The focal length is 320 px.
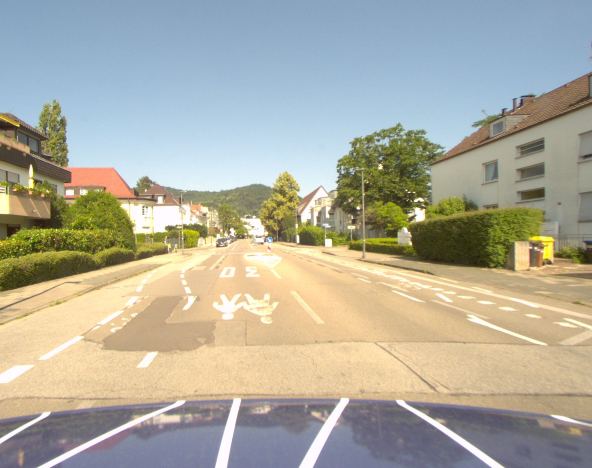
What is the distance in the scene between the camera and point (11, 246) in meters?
9.54

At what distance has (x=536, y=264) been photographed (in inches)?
555

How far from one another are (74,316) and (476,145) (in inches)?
1062

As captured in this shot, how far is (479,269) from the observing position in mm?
13268

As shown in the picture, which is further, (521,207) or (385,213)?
(385,213)

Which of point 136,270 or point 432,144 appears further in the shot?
point 432,144

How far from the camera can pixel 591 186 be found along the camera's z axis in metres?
18.3

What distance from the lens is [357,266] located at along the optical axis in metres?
14.3

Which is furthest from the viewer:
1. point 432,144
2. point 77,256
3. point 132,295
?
point 432,144

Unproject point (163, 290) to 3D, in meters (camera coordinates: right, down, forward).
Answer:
(-4.23, 1.79, 9.44)

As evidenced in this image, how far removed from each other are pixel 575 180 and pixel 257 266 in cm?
1660

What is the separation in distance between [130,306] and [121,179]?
144 ft

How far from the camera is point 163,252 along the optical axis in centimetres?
2666

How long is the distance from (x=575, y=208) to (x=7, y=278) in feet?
81.3

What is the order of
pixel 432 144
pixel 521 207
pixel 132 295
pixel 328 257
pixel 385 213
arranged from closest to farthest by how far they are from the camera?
pixel 132 295 < pixel 521 207 < pixel 328 257 < pixel 385 213 < pixel 432 144

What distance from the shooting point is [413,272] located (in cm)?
1249

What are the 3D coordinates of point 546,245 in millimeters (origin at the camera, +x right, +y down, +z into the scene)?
(10167, 520, 15582)

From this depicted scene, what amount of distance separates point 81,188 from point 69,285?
38249 millimetres

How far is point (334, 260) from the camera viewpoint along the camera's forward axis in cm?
1715

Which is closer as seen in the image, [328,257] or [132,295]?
[132,295]

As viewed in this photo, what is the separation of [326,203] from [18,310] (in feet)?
163

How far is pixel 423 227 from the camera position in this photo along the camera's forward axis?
19322 millimetres

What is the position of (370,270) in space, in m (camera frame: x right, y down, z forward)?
(2.72, 1.42, 13.19)
